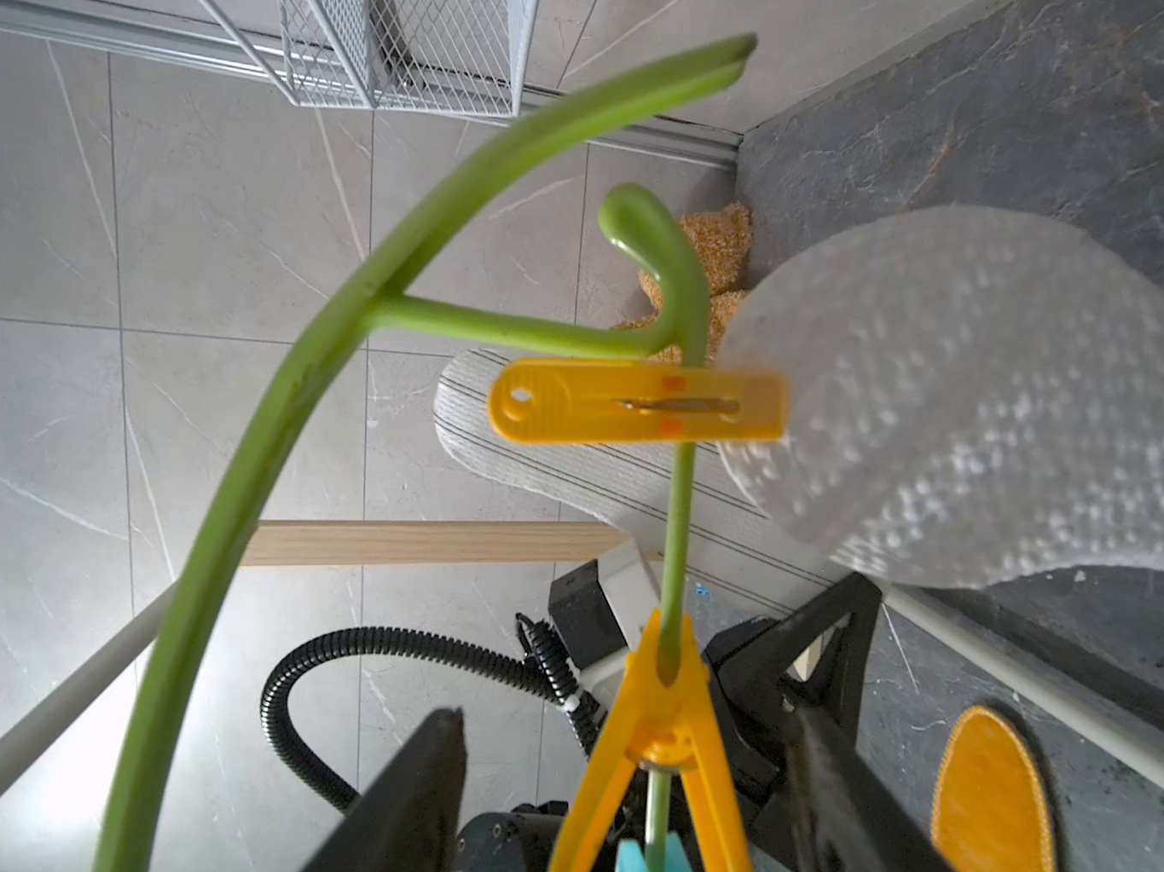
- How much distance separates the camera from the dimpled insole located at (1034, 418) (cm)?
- 11.8 cm.
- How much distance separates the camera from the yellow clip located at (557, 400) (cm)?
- 9.4 cm.
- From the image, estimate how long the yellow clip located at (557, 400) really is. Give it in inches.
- It measures roughly 2.1 in.
